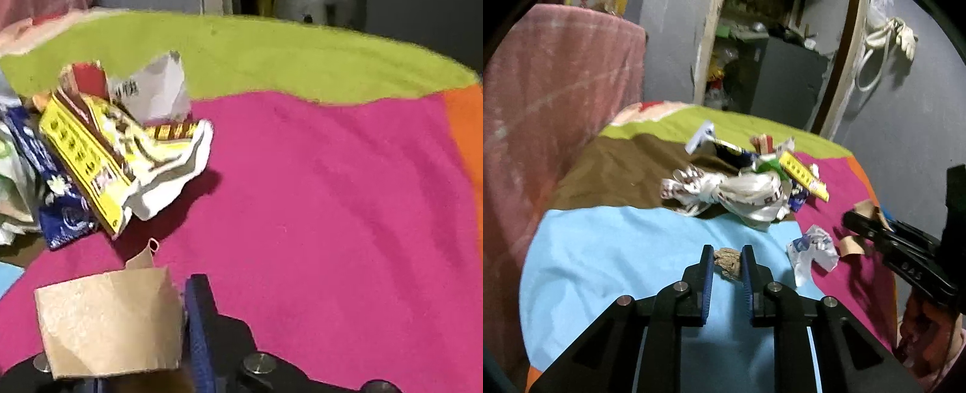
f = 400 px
What is the distance between the camera and the yellow packet @ (x=86, y=155)? In inches, please. Tell me briefly. -> Estimated at 5.6 inches.
what depth is point (x=251, y=246) at
In inches, please. Answer in a sentence. -> Its depth is about 5.9 inches.
As seen in the photo, which lies farther from the camera: point (x=409, y=169) or the blue packet @ (x=47, y=198)? Tell me briefly. -> Point (x=409, y=169), by depth.
Depth estimate for the round table @ (x=347, y=204), please. In inches, please. Tell me briefly. -> 6.4 inches from the camera.
please estimate depth for point (x=437, y=113)
In inches, please. Answer in a sentence. -> Its depth is about 7.5 inches.
Is point (x=339, y=237) less than 13 inches out from the lens? -> yes
Which is farther away in this picture, point (x=55, y=68) or point (x=420, y=121)? Answer in a sentence. -> The farther one is point (x=55, y=68).
What's the camera's distance to point (x=8, y=184)? In inches, please. Tell me briefly. -> 5.4 inches, roughly.
